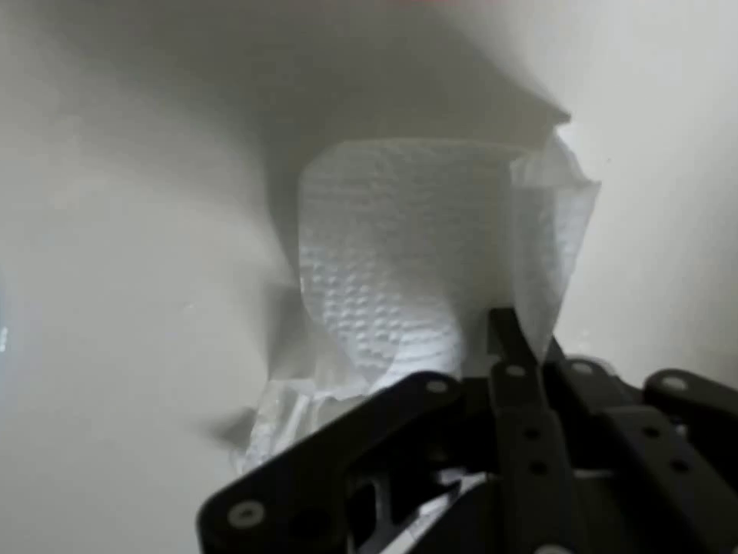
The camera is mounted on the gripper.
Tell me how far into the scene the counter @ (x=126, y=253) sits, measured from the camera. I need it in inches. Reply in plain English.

It's 6.3 inches away.

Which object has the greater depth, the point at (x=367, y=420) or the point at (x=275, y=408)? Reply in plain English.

The point at (x=275, y=408) sits farther back.

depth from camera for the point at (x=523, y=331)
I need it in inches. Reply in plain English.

Roughly 5.8 inches.

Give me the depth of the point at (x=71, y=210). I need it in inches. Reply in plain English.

It's 6.1 inches away.

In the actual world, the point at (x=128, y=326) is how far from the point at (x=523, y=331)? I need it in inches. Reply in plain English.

Estimated: 4.4 inches.

